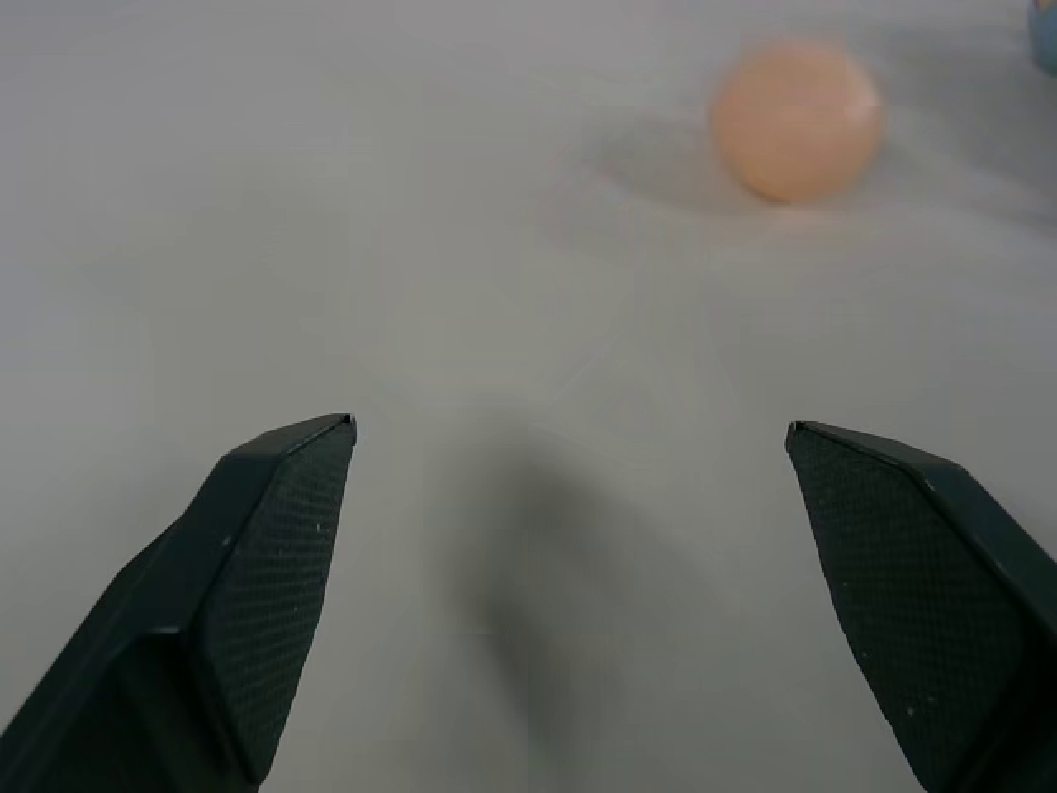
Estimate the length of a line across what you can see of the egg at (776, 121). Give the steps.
Real size ~ 4.7 cm
Edges: (709, 121), (882, 121)
Size in the image = 882 - 709 = 173 px
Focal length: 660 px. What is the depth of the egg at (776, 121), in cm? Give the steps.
Distance from the camera = focal length * real size / size in the image = 660 * 4.7 / 173 = 17.9 cm
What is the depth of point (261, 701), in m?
0.07
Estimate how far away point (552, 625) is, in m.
0.12
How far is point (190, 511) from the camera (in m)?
0.07
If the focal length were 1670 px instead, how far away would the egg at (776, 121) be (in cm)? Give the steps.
Distance from the camera = focal length * real size / size in the image = 1670 * 4.7 / 173 = 45.4 cm
